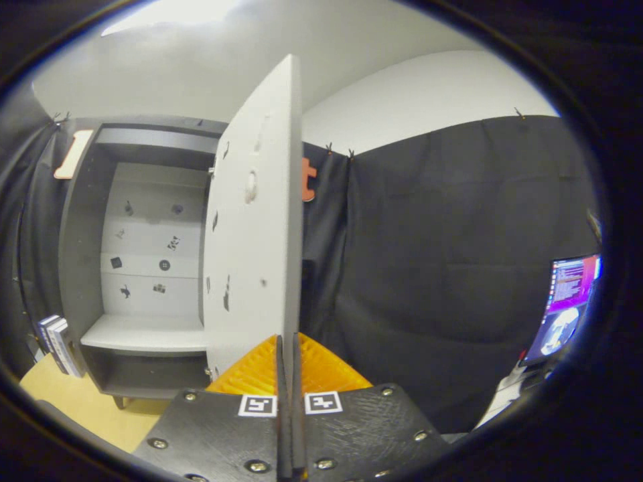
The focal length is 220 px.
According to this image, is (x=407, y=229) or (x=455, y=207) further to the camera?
(x=407, y=229)

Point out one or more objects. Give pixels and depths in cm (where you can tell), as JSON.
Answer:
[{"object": "pale shelf", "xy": [143, 332], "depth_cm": 39.0}, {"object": "cabinet door", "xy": [254, 221]}, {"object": "lit monitor", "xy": [568, 304]}, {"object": "light wooden table", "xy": [80, 402]}]

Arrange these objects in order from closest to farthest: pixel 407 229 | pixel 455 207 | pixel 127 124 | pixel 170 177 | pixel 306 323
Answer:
pixel 127 124 < pixel 170 177 < pixel 455 207 < pixel 407 229 < pixel 306 323

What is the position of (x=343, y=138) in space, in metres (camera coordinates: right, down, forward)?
(0.217, -0.995, 1.674)

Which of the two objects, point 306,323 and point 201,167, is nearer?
point 201,167

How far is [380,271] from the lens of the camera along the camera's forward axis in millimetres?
1029

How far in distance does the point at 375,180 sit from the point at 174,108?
2177 millimetres

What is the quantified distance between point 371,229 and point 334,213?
0.242m

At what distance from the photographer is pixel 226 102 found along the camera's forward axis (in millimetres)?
1743

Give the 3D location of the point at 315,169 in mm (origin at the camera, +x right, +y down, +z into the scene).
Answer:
(-21, -472, 1196)

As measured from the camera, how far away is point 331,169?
1258 mm

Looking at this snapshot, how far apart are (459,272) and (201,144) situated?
3.164 feet

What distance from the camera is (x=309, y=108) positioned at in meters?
2.199

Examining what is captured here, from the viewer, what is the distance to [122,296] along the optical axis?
0.473m

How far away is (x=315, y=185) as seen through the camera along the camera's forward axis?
1.192 metres

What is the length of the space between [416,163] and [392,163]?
0.492 feet

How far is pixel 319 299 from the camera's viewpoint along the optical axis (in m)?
1.196

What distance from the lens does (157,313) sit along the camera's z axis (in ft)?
1.793
